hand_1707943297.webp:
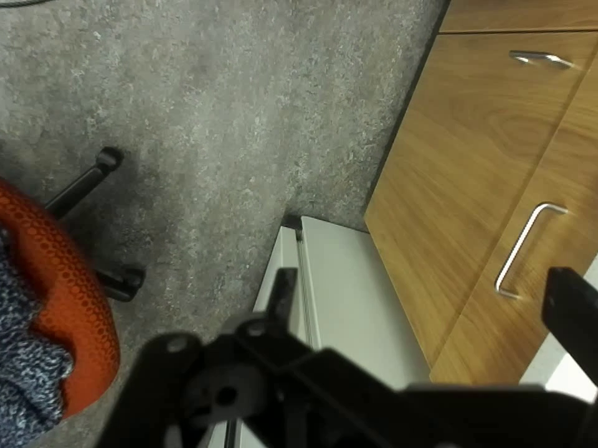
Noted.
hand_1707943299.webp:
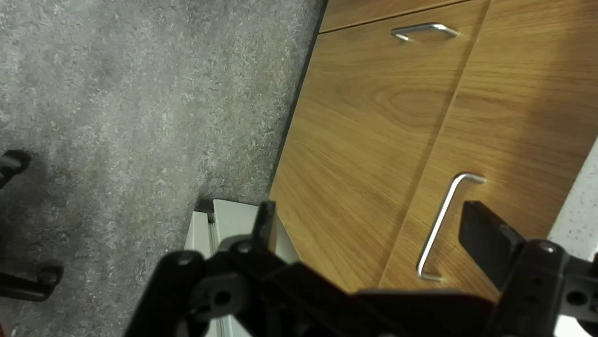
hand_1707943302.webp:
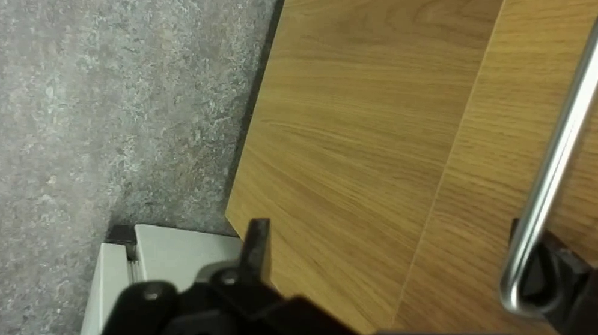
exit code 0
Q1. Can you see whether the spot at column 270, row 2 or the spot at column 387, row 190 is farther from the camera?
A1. The spot at column 270, row 2

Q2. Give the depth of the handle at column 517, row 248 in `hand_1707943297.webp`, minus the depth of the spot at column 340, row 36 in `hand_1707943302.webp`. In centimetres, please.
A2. -7.5 cm

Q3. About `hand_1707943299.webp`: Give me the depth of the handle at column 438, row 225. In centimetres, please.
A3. 31.5 cm

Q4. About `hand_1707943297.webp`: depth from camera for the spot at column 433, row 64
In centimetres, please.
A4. 93.2 cm

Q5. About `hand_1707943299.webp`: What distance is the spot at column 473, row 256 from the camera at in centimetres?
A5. 14.7 cm

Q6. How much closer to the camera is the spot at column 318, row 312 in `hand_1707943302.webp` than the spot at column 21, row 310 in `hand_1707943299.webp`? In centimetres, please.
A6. 91.0 cm

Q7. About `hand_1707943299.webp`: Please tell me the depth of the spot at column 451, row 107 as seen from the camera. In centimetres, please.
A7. 36.3 cm

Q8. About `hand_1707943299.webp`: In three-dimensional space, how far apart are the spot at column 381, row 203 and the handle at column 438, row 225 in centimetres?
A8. 13.3 cm

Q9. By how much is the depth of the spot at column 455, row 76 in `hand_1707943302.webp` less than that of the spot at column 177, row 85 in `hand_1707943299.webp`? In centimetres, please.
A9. 58.6 cm

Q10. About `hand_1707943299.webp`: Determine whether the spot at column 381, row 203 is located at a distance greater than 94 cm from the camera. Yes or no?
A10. No

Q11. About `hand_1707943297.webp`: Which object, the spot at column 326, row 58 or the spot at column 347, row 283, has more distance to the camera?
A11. The spot at column 326, row 58

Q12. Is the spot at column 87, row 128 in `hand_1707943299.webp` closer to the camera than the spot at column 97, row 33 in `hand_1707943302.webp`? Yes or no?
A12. No

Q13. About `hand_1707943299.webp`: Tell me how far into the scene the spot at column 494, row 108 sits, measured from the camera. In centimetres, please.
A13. 31.1 cm

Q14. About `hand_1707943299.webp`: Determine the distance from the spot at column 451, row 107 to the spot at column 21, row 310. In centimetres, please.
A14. 126.2 cm

